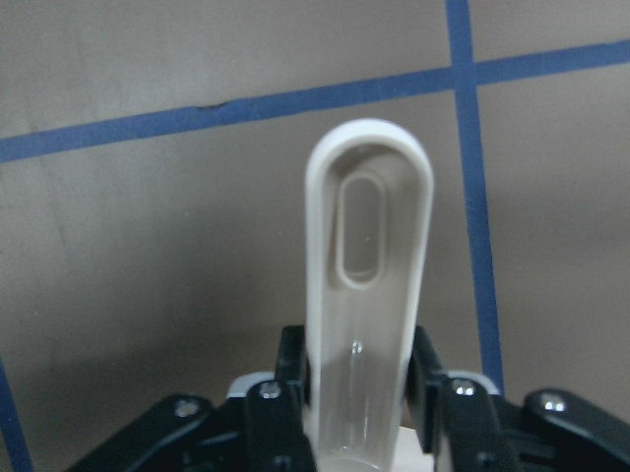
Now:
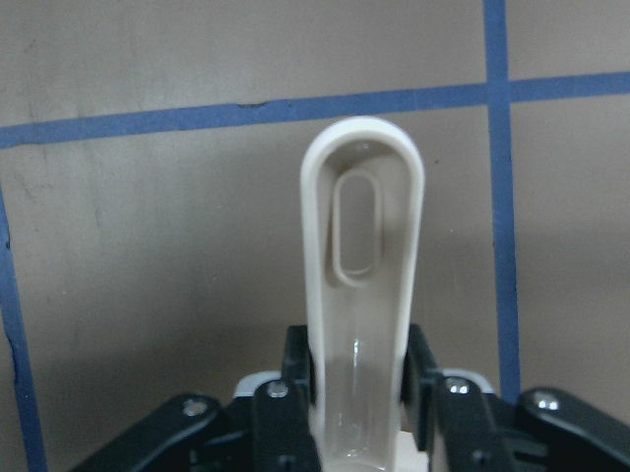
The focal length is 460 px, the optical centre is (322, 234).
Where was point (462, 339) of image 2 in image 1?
[443, 328]
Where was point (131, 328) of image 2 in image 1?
[109, 344]
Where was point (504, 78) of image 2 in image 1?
[469, 60]
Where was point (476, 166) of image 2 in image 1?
[447, 154]
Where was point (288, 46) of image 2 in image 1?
[244, 42]
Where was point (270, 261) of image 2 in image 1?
[244, 265]
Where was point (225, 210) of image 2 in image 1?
[194, 217]
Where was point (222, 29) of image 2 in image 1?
[173, 28]
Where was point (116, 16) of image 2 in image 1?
[59, 22]
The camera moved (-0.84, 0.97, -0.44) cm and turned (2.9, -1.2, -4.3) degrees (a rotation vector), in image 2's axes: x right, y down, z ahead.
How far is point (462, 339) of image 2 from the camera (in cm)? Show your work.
Same point in image 1: (443, 328)
Lens distortion: small
With the camera's turn undone = (443, 328) rotated by (-2.9, 1.2, 4.3) degrees = (446, 362)
Shift in y = 362 - 339 = 23 px
Pixels from centre = 362 - 234 = 128 px
Depth = (focal length * move down - pixels from centre * move ahead) / shift = (460 * 0.97 - 128 * (-0.44)) / 23 = (446.2 - (-56.32)) / 23 = 502.52 / 23 = 21.8 cm
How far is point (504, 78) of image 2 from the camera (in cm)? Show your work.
Same point in image 1: (469, 60)
Lens distortion: small
With the camera's turn undone = (469, 60) rotated by (-2.9, 1.2, 4.3) degrees = (489, 97)
Shift in y = 97 - 78 = 19 px
Pixels from centre = 97 - 234 = -137 px
Depth = (focal length * move down - pixels from centre * move ahead) / shift = (460 * 0.97 - (-137) * (-0.44)) / 19 = (446.2 - 60.28) / 19 = 385.92 / 19 = 20.3 cm
